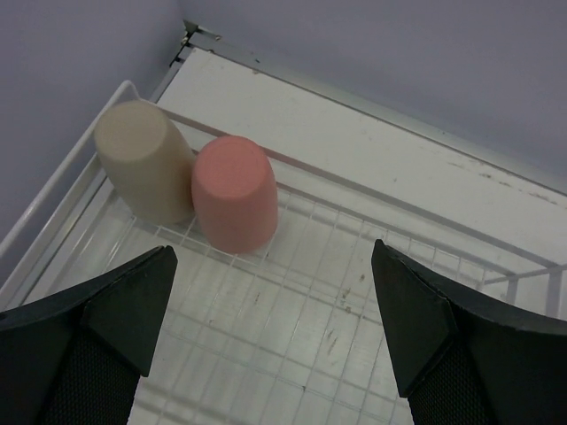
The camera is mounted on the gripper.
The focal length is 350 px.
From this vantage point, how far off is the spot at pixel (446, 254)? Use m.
0.396 m

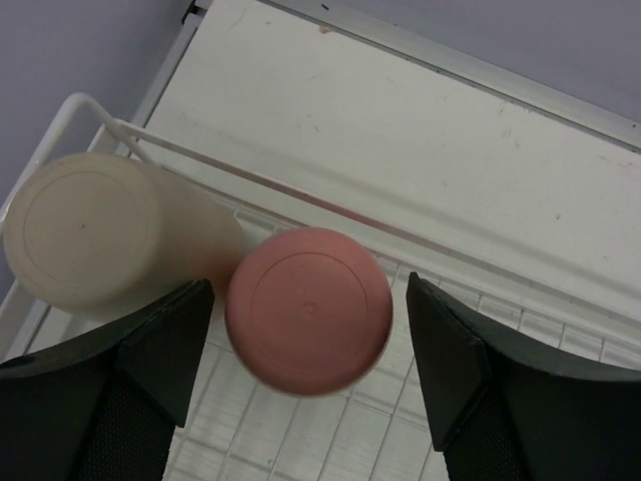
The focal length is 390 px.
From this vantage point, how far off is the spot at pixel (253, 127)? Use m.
0.292 m

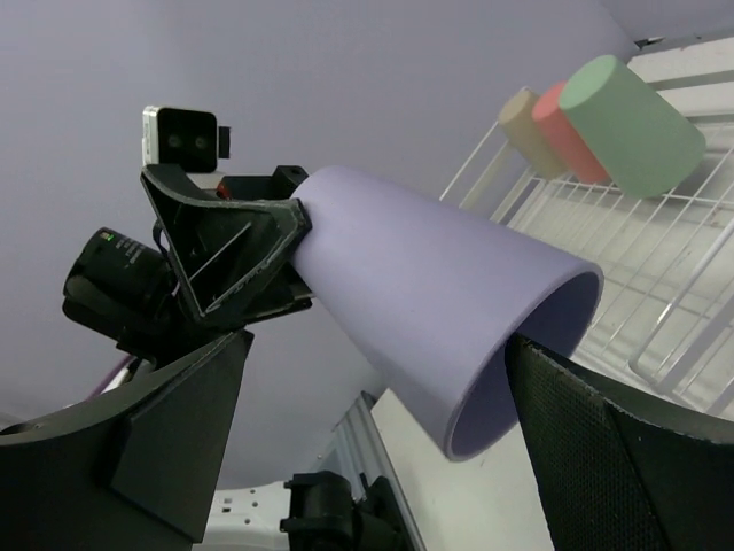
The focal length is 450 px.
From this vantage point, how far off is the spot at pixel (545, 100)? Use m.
0.503 m

